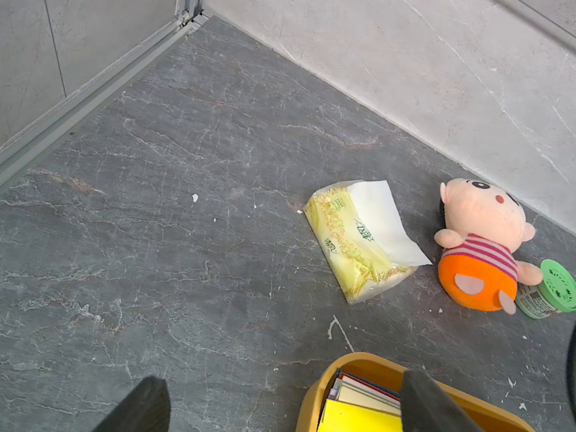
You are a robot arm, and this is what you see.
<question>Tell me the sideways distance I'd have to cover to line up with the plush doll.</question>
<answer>25.7 cm right.</answer>
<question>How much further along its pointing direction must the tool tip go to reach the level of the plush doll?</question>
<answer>About 30.1 cm along the axis.</answer>
